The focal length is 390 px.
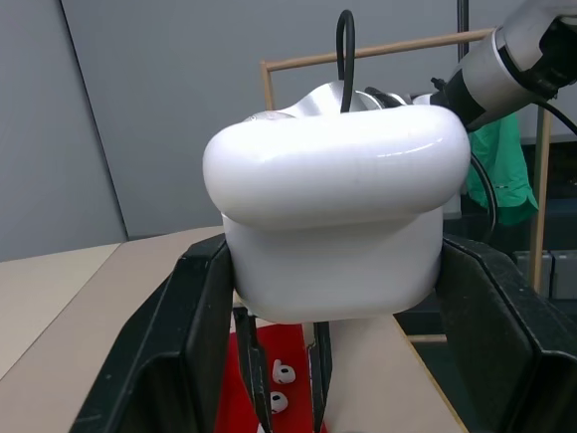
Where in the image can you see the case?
(336, 224)

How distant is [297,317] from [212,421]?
3.2cm

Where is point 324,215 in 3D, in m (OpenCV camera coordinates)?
(0.007, 0.000, 0.075)

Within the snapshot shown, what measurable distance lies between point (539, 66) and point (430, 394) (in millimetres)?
246

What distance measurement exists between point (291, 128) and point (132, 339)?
0.05 m

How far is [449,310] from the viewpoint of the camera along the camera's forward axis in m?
0.09

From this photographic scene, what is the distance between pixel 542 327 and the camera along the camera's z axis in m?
0.06

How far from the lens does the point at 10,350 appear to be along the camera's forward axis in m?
0.42

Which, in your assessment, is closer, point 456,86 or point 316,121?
point 316,121

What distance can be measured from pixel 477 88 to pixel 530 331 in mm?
304

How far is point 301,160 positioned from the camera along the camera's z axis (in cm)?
7.2

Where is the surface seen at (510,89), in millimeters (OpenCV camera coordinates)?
(169, -97, 296)

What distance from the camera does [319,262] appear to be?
0.290ft

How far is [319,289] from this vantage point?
91 mm

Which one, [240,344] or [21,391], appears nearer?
[240,344]

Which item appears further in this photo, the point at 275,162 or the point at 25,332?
the point at 25,332

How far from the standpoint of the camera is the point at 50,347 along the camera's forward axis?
16.27 inches

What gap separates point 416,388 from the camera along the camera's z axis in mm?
278
